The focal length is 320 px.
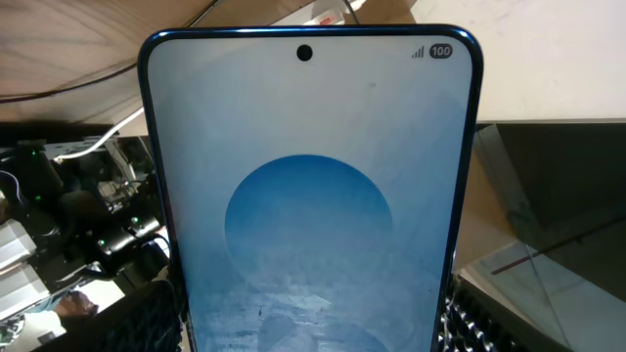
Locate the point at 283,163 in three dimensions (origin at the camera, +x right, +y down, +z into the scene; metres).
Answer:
(-0.008, -0.003, 0.079)

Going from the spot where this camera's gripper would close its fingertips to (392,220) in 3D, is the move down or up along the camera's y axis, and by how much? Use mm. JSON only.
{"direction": "up", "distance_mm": 22}

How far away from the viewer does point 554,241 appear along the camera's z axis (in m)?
0.959

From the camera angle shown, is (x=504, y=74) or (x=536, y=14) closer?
(x=536, y=14)

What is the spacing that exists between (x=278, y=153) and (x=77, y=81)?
416mm

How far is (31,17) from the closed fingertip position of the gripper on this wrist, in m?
0.313

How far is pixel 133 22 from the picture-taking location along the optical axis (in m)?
0.319

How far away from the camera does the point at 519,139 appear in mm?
869

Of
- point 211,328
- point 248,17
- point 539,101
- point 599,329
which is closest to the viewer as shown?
point 211,328

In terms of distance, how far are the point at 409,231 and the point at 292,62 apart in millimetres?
52

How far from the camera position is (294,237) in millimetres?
85

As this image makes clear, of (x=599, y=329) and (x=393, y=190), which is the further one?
(x=599, y=329)

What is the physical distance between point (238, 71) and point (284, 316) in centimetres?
6.9

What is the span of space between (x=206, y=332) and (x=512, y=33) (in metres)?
0.677

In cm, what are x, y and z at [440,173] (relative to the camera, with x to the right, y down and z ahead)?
(3.1, -0.1, 7.9)

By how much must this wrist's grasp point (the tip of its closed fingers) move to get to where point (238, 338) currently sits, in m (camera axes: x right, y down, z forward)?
(-0.023, 0.016, 0.002)

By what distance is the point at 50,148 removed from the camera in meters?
0.464

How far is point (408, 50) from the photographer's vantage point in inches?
2.75

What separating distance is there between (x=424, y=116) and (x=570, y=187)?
0.927 metres

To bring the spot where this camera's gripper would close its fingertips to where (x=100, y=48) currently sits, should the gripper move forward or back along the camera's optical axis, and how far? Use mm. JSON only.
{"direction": "forward", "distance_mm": 238}

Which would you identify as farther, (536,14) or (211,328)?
(536,14)

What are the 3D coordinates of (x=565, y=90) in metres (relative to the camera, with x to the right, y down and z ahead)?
(0.404, -0.139, 0.508)

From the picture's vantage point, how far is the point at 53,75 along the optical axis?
33.8 centimetres

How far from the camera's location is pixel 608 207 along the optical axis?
0.694 meters

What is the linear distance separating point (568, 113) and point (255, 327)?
0.636 meters

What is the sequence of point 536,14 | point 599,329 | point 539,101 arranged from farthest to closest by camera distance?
point 599,329
point 539,101
point 536,14

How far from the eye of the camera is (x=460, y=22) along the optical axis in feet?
2.319
